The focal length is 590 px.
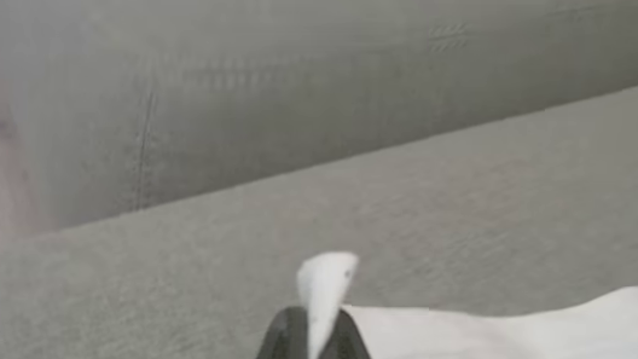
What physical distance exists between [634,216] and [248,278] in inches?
5.13

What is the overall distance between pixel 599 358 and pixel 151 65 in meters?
0.24

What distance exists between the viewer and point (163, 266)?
0.17 metres

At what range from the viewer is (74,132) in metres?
0.33

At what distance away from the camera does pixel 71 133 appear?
332 millimetres

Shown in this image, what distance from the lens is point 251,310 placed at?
15.4cm

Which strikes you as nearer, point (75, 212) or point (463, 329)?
point (463, 329)

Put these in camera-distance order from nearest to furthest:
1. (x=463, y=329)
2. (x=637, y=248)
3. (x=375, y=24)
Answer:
(x=463, y=329)
(x=637, y=248)
(x=375, y=24)

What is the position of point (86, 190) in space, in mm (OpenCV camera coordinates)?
(-130, 6, 332)

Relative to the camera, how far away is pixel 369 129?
0.34m

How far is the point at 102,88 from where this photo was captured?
0.31m

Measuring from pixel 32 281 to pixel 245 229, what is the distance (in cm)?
6.2

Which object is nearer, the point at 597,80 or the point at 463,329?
the point at 463,329

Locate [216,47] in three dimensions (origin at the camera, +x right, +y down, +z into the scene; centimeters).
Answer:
(-5.1, -6.4, 30.8)

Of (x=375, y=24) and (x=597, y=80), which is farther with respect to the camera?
(x=597, y=80)

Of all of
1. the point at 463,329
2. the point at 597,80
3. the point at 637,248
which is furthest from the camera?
the point at 597,80

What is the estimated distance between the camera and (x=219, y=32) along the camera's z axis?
0.31 meters

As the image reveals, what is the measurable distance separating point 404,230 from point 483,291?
0.03m

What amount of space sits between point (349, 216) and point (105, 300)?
0.08m

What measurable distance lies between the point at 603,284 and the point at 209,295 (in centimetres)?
11.4

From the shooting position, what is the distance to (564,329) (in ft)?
0.49

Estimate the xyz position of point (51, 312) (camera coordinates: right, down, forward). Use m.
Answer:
(-0.070, 0.034, 0.150)

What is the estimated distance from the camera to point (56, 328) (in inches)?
5.72
